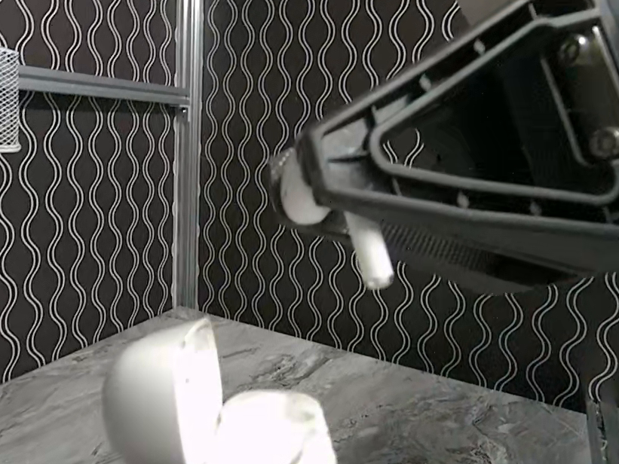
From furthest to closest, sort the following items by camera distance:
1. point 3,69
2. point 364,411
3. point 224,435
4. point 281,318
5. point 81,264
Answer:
point 281,318 > point 81,264 > point 364,411 > point 3,69 > point 224,435

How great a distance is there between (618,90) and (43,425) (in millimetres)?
664

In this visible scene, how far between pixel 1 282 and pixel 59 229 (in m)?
0.117

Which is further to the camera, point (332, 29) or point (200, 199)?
point (200, 199)

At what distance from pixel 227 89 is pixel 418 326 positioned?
0.545 m

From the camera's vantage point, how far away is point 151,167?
95.7cm

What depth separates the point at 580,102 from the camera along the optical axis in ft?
0.402

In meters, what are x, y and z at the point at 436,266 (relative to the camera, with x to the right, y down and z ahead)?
(0.032, 0.008, 0.134)

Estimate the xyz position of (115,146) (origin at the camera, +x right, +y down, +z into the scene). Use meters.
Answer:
(-0.345, -0.143, 0.869)

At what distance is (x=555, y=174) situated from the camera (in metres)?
0.123

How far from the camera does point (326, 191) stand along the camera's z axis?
4.02 inches

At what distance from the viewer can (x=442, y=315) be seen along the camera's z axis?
83.9cm

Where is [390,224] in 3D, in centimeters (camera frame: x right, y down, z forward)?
(1.7, -0.2, 11.1)

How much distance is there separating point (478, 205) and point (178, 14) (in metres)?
0.981

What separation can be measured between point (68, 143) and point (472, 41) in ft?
2.605

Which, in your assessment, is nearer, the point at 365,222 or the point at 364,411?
the point at 365,222

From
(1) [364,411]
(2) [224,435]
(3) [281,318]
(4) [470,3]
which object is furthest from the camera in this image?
(3) [281,318]

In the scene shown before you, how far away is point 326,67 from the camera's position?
868mm

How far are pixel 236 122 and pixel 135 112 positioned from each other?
0.190 m

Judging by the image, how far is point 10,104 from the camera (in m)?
0.550

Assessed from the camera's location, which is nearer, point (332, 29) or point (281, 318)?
point (332, 29)

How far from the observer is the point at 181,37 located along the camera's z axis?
968 millimetres

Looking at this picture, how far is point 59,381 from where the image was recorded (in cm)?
69.3
